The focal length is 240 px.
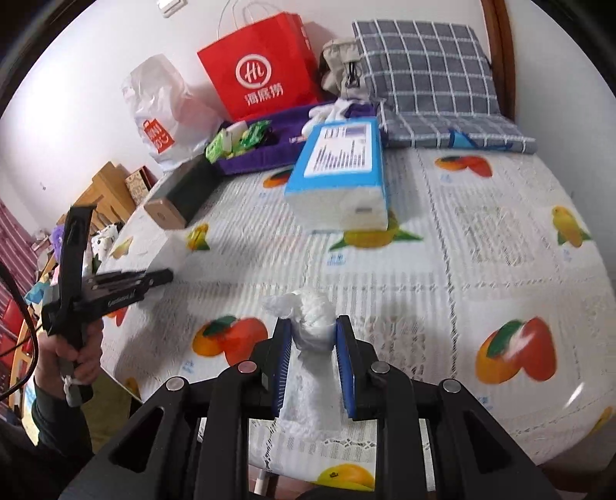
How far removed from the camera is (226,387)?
6.3 centimetres

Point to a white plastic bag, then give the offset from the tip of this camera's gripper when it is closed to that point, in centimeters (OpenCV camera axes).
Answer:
[162,112], offset (-35.7, -39.1, 26.3)

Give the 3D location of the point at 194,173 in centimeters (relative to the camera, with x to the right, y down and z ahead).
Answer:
(-19.5, -14.5, 33.6)

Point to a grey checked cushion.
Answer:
[424,65]

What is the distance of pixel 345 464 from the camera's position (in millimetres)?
114

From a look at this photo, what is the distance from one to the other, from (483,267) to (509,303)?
39 millimetres

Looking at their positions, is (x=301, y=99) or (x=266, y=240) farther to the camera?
(x=301, y=99)

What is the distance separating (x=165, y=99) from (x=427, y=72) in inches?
22.08

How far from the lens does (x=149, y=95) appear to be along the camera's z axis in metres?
0.355

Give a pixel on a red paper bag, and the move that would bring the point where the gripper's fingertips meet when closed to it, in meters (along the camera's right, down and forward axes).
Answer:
(262, 65), offset (-0.110, -0.460, 0.244)

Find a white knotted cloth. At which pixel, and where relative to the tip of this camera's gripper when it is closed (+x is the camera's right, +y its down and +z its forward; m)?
[308, 308], offset (-0.003, -0.013, -0.009)

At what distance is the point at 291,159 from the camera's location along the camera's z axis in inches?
13.39

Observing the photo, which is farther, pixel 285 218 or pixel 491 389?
pixel 285 218

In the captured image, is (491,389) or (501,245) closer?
(491,389)

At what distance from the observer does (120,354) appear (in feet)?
0.727

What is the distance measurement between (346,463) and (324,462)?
1.5 cm

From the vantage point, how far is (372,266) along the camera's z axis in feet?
0.654

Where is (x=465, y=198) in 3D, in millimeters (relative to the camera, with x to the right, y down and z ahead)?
(167, -70, 216)

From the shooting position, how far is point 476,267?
0.167 m

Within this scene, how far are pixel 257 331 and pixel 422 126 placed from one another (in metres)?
0.351

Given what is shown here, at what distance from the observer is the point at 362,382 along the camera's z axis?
0.070m
